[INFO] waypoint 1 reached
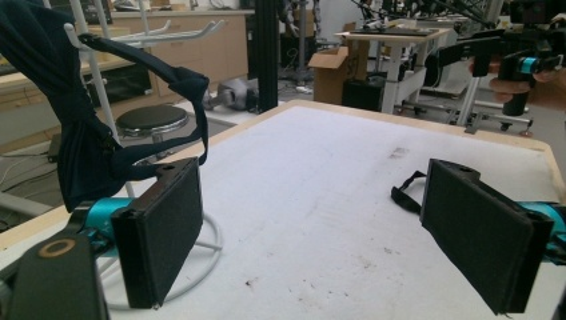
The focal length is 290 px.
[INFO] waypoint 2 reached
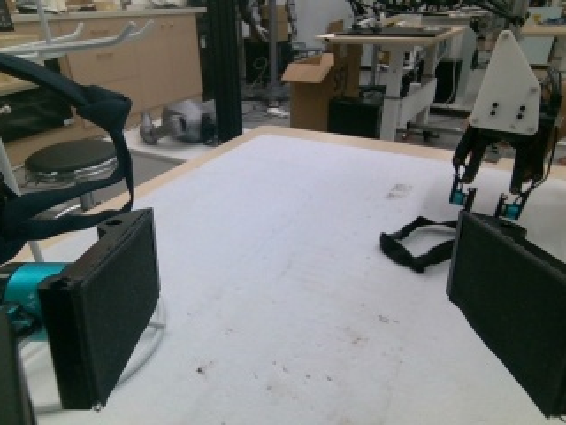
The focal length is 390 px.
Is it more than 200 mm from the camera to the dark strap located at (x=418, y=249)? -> yes
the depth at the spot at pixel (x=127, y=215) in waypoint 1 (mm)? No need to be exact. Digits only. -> 63
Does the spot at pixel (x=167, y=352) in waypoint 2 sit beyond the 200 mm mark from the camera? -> yes
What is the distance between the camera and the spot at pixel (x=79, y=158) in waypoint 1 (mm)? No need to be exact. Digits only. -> 165
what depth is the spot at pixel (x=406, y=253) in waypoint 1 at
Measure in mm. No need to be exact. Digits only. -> 295
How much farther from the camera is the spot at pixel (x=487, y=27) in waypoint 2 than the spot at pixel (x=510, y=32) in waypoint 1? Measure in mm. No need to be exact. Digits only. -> 1459
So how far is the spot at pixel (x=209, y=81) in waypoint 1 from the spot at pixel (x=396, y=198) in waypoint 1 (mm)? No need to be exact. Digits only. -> 3175
